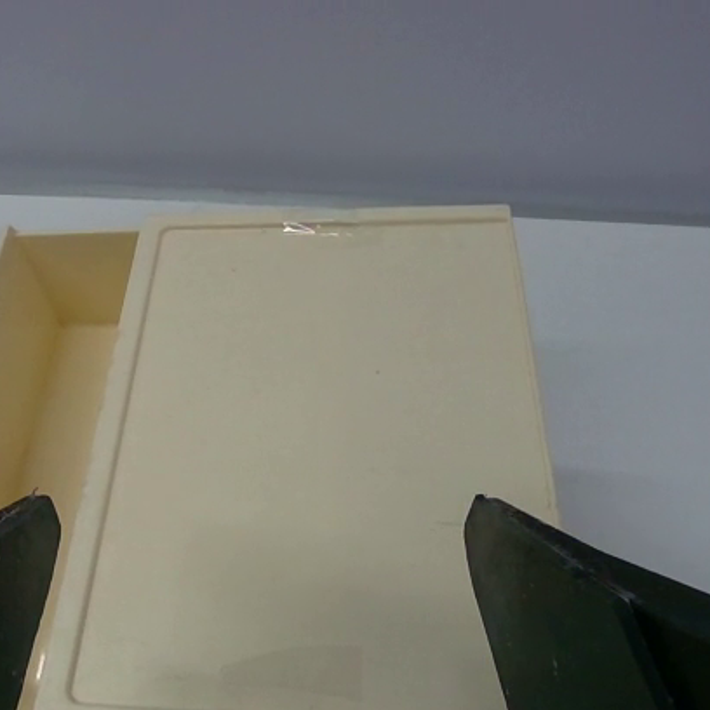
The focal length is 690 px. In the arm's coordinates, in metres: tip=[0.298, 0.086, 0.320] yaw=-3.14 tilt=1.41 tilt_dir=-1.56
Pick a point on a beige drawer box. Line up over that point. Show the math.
Beige drawer box: pixel (260, 408)
Where the gripper would land: (286, 617)
Offset right in the image ≈ -0.008 m
Offset up in the image ≈ 0.080 m
Image right, in the arm's axes = (cos(yaw), sin(yaw)) = (cos(-3.14), sin(-3.14)) = (-1.000, -0.002)
Image up, in the arm's axes = (-sin(yaw), cos(yaw)) = (0.002, -1.000)
Move = offset right * image right + offset up * image up = -0.008 * (-1.000, -0.002) + 0.080 * (0.002, -1.000) = (0.008, -0.080) m
New position = tip + move = (0.298, 0.086) + (0.008, -0.080) = (0.306, 0.006) m
Length of the move = sqrt(0.008^2 + (-0.080)^2) = 0.080 m
Lined up to begin with (within 0.02 m)? 0.080 >= 0.02, so no
